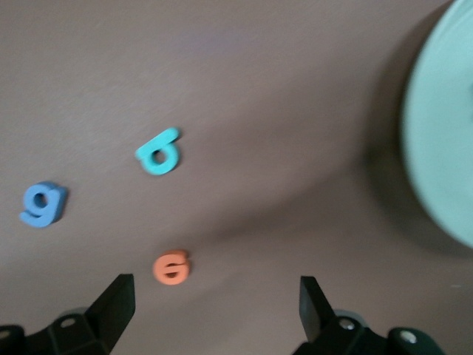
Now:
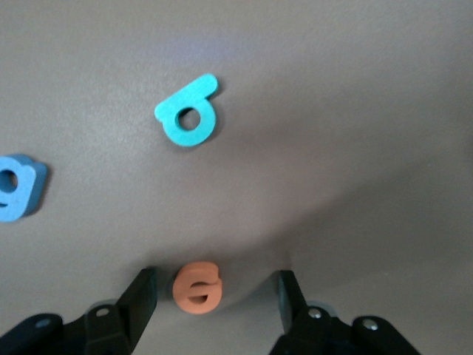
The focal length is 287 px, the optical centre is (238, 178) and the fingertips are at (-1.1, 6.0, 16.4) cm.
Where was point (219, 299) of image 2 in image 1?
[187, 273]
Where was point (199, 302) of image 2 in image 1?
[173, 276]
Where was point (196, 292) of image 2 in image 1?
[170, 270]
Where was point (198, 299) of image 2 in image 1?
[172, 274]
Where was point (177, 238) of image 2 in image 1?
[155, 234]
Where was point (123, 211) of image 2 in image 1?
[118, 217]
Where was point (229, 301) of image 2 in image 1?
[196, 273]
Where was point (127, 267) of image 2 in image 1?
[123, 255]
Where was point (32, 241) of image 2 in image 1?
[57, 239]
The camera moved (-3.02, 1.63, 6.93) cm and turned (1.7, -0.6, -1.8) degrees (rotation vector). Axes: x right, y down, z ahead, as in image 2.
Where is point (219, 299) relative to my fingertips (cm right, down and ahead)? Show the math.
In image 1: (187, 273)
Lens distortion: small
With the camera's turn undone = (187, 273) rotated by (-1.7, 0.6, 1.8) degrees = (186, 281)
Shift in x = 186 - 219 = -33 px
Pixels from centre = 186 - 238 = -52 px
Depth = (focal length * move right - pixels from centre * move ahead) / shift = (287 * (-3.02) - (-52) * 6.93) / (-33) = (-866.74 - (-360.36)) / (-33) = -506.38 / (-33) = 15.3 cm
Right of the camera = (x - centre x) * depth / focal length = (219 - 238) * 15.3 / 287 = -1.0 cm
Down from the camera = (y - centre y) * depth / focal length = (299 - 178) * 15.3 / 287 = 6.5 cm
From the fingertips = (right, down, depth) - fingertips = (-1.0, 6.5, 15.3) - (-1.1, 6.0, 16.4) = (0.1, 0.5, -1.1) cm
Between the fingers? yes
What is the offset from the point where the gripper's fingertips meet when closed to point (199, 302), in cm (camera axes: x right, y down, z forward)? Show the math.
In image 1: (173, 276)
Lens distortion: small
With the camera's turn undone = (173, 276) rotated by (-1.7, 0.6, 1.8) degrees = (172, 283)
Shift in x = 172 - 199 = -27 px
Pixels from centre = 172 - 238 = -66 px
Depth = (focal length * move right - pixels from centre * move ahead) / shift = (287 * (-3.02) - (-66) * 6.93) / (-27) = (-866.74 - (-457.38)) / (-27) = -409.36 / (-27) = 15.2 cm
Right of the camera = (x - centre x) * depth / focal length = (199 - 238) * 15.2 / 287 = -2.1 cm
Down from the camera = (y - centre y) * depth / focal length = (302 - 178) * 15.2 / 287 = 6.6 cm
From the fingertips = (right, down, depth) - fingertips = (-2.1, 6.6, 15.2) - (-1.1, 6.0, 16.4) = (-1.0, 0.6, -1.2) cm
Between the fingers? yes
